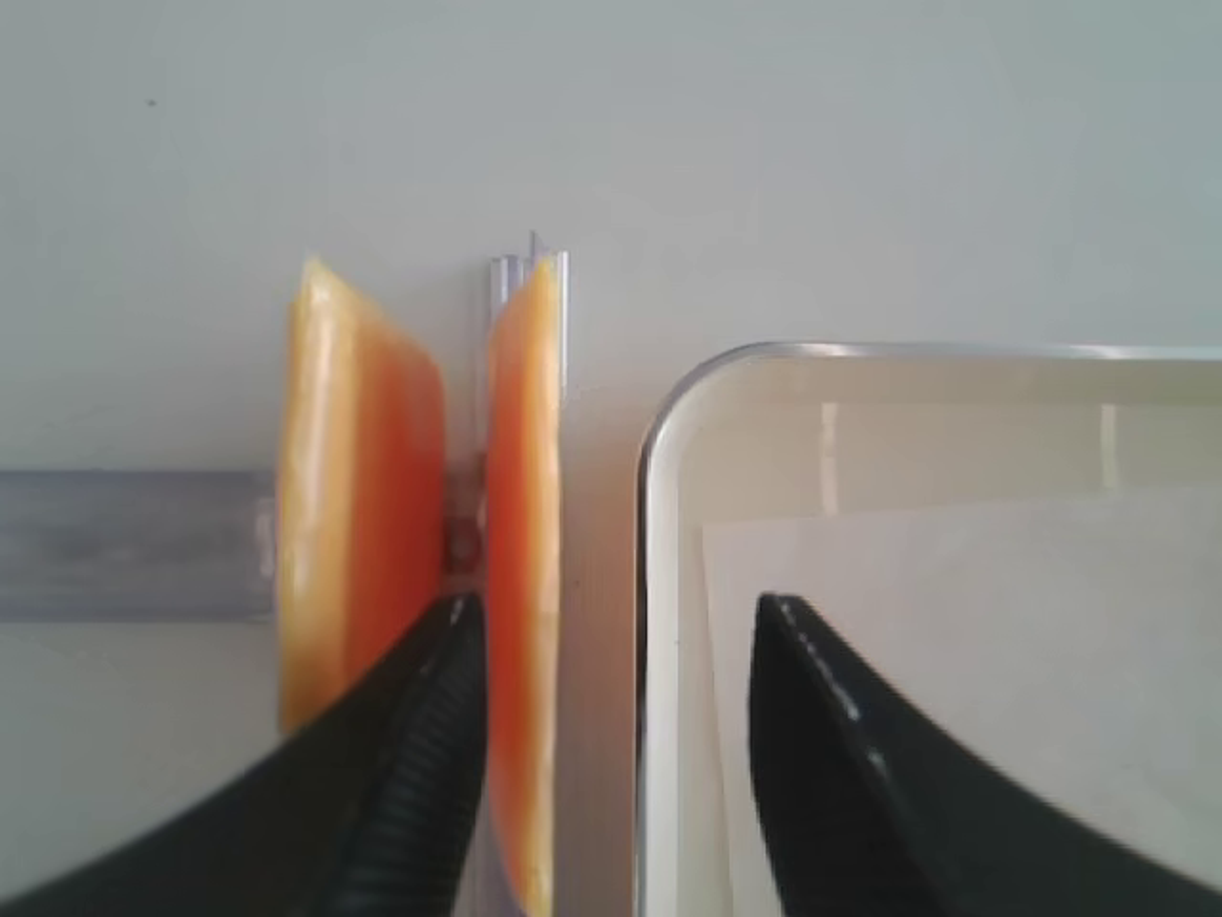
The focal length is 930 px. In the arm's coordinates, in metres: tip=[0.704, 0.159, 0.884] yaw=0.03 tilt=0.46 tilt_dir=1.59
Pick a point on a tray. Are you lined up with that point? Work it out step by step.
Tray: pixel (778, 430)
Going straight down, the gripper lands at: (612, 570)
Gap right in the picture ≈ 0.040 m
Gap up in the picture ≈ 0.033 m
Picture right, in the arm's axes = (cos(yaw), sin(yaw)) = (cos(0.03), sin(0.03)) = (1.000, 0.030)
Picture up, in the arm's axes = (-sin(yaw), cos(yaw)) = (-0.030, 1.000)
Move = gap right * picture right + gap up * picture up = 0.040 * (1.000, 0.030) + 0.033 * (-0.030, 1.000) = (0.039, 0.034) m
Goal = tip + move = (0.704, 0.159) + (0.039, 0.034) = (0.743, 0.193) m
Length of the move = sqrt(0.039^2 + 0.034^2) = 0.052 m
Lined up (within 0.02 m)? 0.052 >= 0.02, so no
